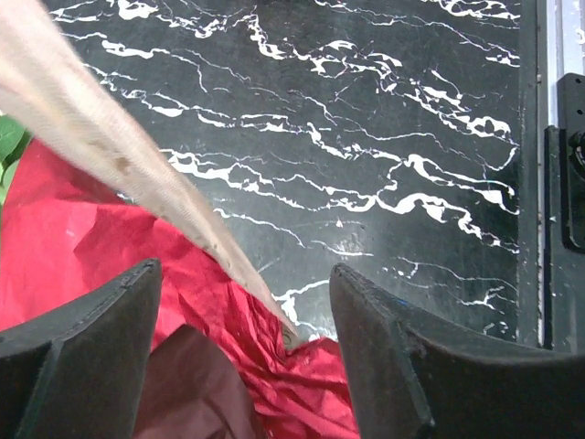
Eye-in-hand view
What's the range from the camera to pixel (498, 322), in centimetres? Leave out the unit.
34.7
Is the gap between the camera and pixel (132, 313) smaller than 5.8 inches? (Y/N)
Y
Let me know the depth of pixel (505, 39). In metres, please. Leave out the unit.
0.466
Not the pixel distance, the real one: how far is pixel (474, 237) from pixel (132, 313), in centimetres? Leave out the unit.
33.5
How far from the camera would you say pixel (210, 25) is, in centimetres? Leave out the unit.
40.5
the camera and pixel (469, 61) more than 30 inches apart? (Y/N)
N
